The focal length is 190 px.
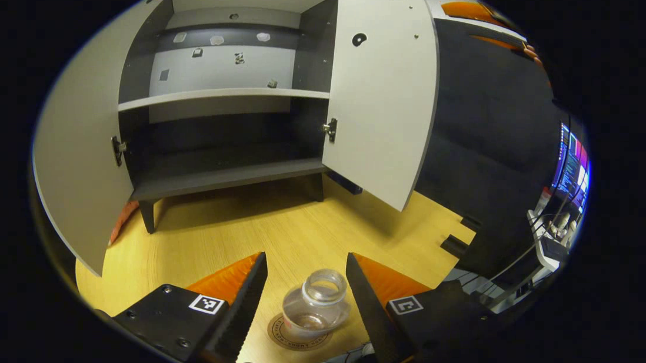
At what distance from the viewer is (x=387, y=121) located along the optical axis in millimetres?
278

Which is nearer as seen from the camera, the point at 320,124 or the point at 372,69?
the point at 372,69

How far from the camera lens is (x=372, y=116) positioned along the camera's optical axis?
29.9 centimetres

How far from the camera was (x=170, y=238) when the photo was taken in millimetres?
289

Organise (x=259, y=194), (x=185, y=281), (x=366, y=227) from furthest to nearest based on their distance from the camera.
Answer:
(x=259, y=194) > (x=366, y=227) > (x=185, y=281)

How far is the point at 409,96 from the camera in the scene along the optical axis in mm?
233

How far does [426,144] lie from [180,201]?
0.572 m

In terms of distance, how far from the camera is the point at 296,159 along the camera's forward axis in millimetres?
447

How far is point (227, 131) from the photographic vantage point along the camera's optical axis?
1.615ft

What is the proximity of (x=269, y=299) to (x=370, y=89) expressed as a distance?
427mm

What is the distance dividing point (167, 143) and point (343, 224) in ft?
1.824

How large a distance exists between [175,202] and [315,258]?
40.1cm

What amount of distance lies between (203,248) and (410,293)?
0.361 m

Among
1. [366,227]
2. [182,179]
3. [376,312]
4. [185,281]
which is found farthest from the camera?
[366,227]

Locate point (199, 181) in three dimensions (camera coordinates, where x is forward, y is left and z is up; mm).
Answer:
(300, 233, 0)

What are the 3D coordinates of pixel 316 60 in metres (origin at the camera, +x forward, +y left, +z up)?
(0.412, 0.011, 0.374)

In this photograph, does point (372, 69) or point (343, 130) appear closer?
point (372, 69)

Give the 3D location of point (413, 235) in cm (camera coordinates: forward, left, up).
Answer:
(40.3, -22.3, -14.8)

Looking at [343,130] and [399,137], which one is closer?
[399,137]

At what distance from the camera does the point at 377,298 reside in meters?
0.080

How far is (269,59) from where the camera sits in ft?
1.541

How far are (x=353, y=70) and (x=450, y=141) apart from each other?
2.485 feet

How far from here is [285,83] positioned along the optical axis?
1.786ft
